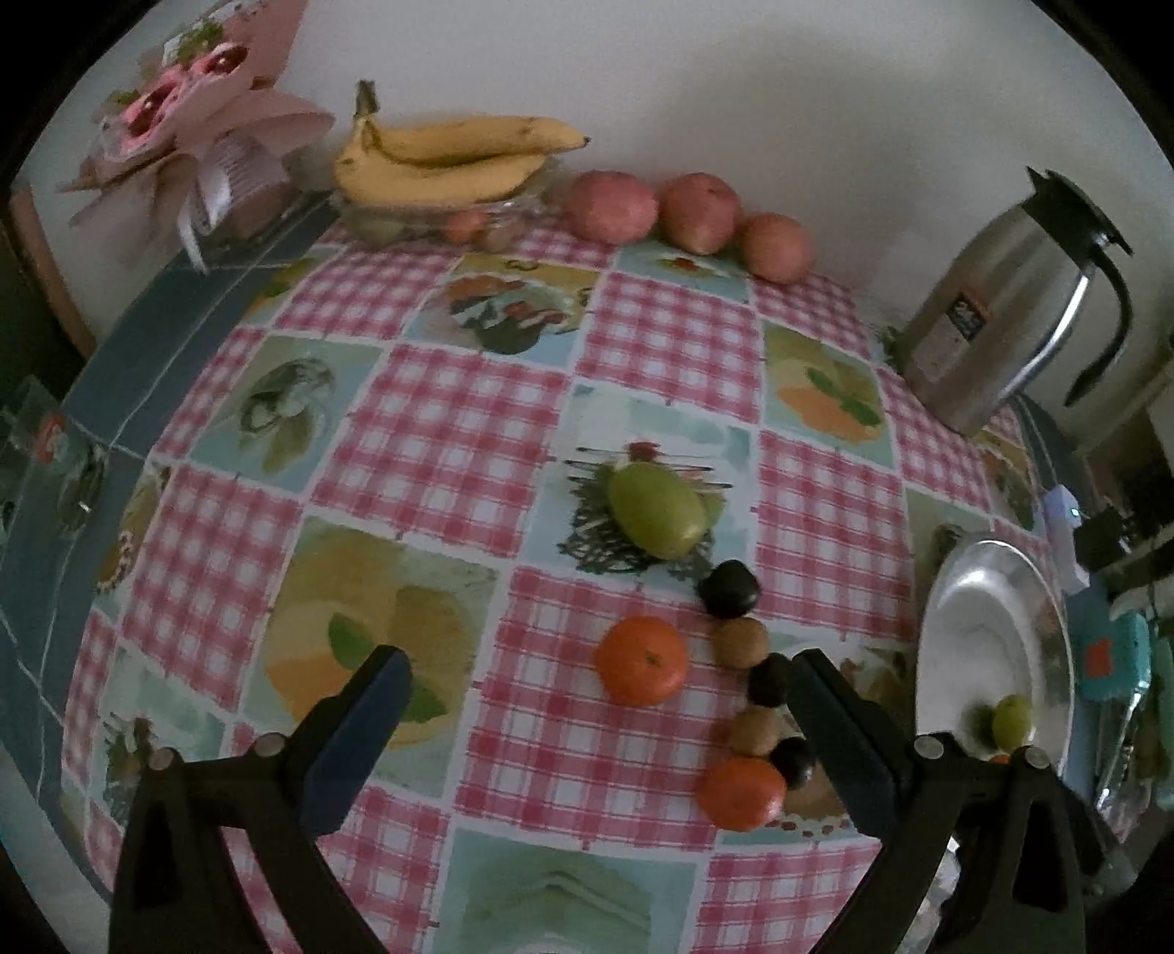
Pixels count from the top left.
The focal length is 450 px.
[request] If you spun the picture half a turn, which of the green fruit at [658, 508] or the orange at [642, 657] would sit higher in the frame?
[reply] The orange
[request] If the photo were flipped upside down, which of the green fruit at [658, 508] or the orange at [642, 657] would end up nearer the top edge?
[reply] The orange
